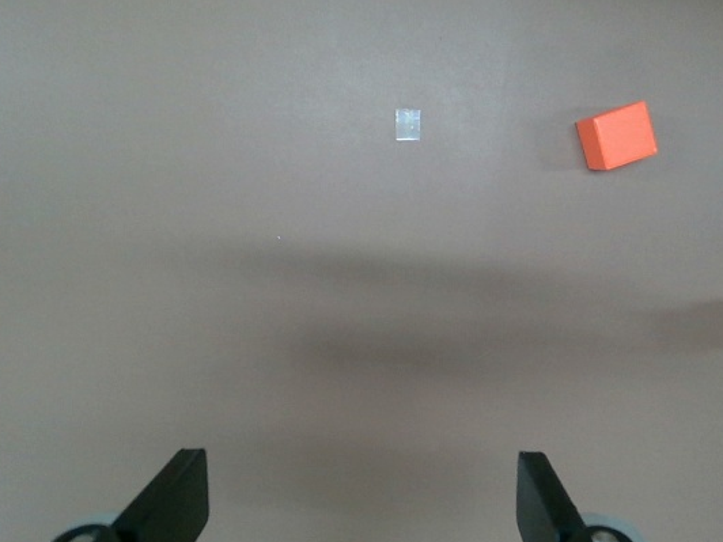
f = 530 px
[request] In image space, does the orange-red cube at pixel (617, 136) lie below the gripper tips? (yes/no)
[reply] no
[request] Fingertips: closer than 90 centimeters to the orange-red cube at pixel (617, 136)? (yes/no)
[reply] yes
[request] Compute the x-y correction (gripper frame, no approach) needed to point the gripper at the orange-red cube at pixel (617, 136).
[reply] right by 21.1 centimeters, up by 15.0 centimeters
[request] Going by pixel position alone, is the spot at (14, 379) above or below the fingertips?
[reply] above
